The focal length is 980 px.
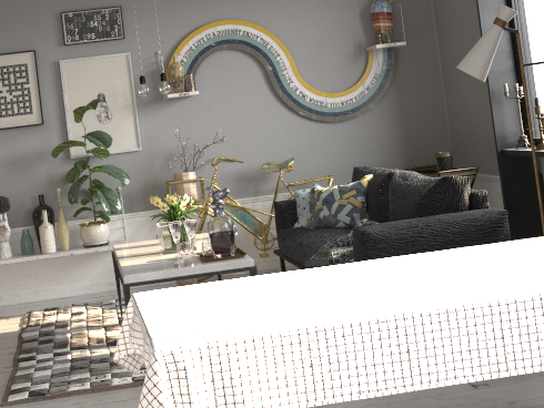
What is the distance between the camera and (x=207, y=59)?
7990 mm

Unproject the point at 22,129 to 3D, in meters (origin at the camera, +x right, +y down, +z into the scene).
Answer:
(-2.00, -0.59, 7.73)

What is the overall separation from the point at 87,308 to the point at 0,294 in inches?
41.0

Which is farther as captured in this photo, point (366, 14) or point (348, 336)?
point (366, 14)

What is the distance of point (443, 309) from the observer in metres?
2.44

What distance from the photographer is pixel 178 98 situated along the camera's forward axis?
797 centimetres

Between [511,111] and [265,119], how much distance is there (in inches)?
75.6

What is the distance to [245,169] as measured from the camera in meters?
8.13

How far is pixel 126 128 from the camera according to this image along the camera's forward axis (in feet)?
25.8

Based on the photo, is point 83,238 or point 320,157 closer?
point 83,238

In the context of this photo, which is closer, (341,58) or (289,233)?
(289,233)

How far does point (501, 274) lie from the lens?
279cm

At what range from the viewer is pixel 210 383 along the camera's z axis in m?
2.34

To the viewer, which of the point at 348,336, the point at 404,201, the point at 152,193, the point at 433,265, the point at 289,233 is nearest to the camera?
the point at 348,336

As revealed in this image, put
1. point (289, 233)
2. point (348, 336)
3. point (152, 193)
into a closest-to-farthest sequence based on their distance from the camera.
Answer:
point (348, 336) < point (289, 233) < point (152, 193)

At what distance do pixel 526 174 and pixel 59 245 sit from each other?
364cm

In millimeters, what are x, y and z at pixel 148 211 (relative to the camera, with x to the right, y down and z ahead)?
(-1000, 61, 7960)

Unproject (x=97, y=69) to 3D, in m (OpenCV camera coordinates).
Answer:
(-1.41, -1.08, 7.80)

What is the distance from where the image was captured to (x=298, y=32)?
8.13 meters

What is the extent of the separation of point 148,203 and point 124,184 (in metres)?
0.45

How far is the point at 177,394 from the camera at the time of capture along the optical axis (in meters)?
2.33

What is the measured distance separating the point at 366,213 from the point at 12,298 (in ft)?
9.55

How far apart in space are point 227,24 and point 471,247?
5.05 metres
